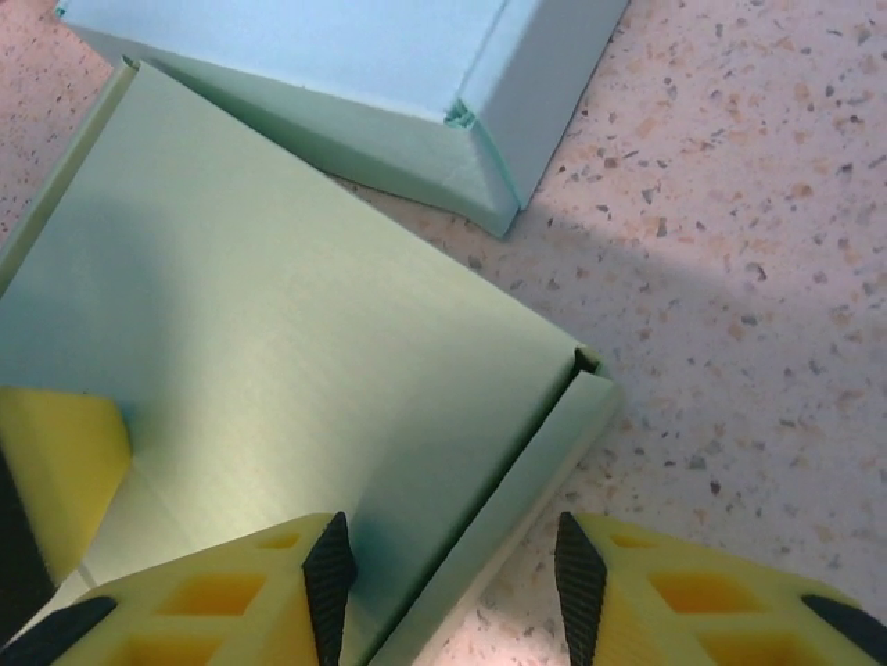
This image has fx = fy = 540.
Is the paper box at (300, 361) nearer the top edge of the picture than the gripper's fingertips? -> Yes.
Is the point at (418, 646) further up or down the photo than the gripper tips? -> Down.
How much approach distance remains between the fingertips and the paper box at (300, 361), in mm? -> 28 millimetres forward.
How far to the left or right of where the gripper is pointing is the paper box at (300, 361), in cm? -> 3.1 centimetres to the left.
